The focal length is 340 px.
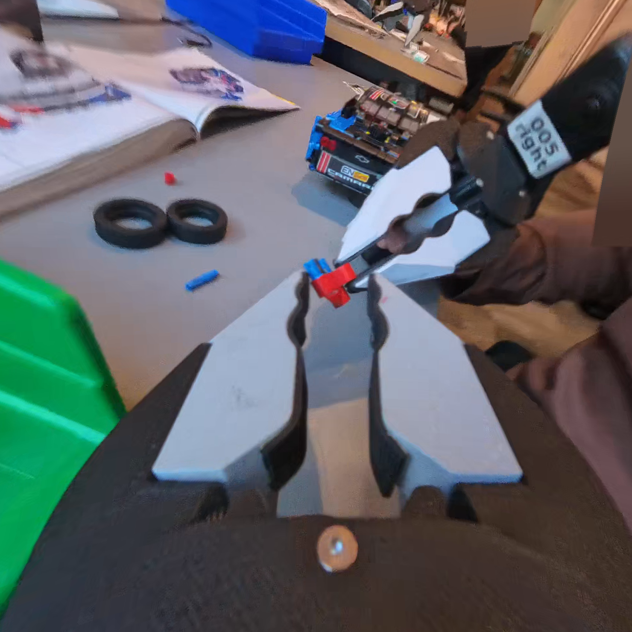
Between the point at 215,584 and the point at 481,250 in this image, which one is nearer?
the point at 215,584

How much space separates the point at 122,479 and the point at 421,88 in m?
1.085

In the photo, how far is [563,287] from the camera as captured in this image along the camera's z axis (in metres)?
0.344

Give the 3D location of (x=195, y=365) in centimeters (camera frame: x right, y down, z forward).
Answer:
(-3.0, 1.2, 9.0)

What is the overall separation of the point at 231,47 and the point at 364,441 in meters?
0.801

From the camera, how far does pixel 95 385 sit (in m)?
0.095

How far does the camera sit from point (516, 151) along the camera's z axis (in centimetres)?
21.9

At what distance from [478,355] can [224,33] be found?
860mm

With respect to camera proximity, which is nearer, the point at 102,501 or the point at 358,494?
the point at 102,501

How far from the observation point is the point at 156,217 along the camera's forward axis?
25.0cm

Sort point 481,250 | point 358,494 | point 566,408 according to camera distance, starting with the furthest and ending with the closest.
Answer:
1. point 566,408
2. point 481,250
3. point 358,494

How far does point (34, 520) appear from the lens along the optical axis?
0.094 m

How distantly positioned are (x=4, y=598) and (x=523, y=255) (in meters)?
0.371

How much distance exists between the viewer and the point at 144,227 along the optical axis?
25.6cm

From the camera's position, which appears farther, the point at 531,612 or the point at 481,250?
the point at 481,250

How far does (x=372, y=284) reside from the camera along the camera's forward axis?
121mm

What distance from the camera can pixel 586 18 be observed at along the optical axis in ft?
13.453

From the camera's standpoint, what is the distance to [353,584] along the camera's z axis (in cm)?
4.7

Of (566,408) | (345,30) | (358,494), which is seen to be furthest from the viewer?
(345,30)

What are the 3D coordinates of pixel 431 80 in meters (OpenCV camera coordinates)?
(0.293, -0.595, 0.828)

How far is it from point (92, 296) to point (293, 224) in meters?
0.170

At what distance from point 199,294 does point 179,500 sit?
0.593 ft

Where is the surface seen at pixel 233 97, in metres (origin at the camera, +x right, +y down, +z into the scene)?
(-0.111, -0.302, 0.474)
